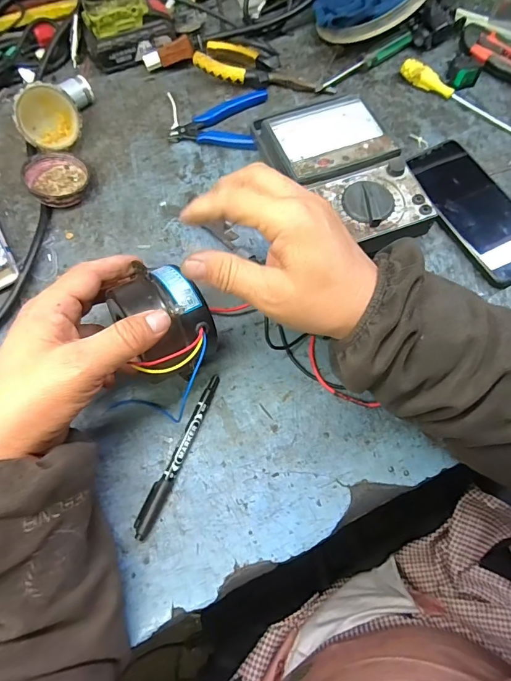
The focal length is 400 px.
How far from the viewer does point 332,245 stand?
9.81 inches

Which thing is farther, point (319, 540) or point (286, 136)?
point (286, 136)

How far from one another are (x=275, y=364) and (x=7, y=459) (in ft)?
0.696

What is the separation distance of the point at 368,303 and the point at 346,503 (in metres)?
0.164

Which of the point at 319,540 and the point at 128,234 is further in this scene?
the point at 128,234

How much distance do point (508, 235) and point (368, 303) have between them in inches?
9.79

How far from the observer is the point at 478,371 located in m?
0.258

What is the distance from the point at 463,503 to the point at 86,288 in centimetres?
49.5

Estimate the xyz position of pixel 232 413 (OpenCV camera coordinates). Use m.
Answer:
(-0.020, 0.063, 0.344)

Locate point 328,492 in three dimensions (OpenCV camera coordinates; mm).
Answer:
(58, 121, 319)

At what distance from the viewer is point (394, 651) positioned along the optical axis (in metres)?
0.346

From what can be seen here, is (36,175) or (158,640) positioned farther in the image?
(158,640)

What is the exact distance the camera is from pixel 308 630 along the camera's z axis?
46.6 centimetres

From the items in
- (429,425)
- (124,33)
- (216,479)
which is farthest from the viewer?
(124,33)

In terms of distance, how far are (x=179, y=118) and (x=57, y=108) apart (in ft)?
0.435

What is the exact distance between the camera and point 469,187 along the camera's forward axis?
408 millimetres

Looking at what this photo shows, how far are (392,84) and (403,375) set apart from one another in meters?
0.403

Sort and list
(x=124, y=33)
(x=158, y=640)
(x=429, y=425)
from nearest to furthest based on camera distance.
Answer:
(x=429, y=425), (x=124, y=33), (x=158, y=640)

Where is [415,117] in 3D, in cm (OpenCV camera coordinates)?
(18.7, -26.0, 46.7)

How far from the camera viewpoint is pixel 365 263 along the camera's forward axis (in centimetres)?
26.6

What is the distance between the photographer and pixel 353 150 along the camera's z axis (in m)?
0.383

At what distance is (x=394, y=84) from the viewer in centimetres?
48.3

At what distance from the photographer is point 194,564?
30.2 centimetres
